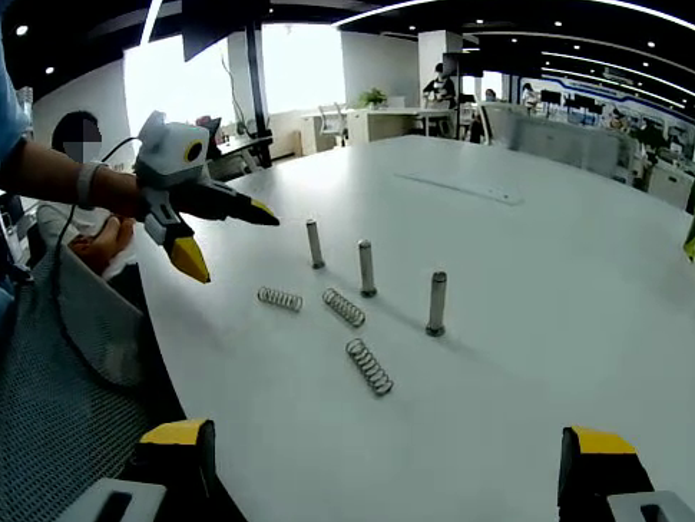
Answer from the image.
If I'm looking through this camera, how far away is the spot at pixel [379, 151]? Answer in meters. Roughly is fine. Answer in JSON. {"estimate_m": 0.95}
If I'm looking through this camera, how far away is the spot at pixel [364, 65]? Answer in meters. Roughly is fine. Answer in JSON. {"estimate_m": 4.44}
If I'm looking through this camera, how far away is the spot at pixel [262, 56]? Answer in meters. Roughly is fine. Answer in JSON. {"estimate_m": 3.52}
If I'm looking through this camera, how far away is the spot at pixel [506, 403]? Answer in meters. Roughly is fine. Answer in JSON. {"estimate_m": 0.18}
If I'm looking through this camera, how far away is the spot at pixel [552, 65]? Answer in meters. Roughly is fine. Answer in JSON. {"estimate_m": 3.57}
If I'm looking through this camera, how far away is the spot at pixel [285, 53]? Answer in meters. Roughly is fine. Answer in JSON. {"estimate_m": 3.75}
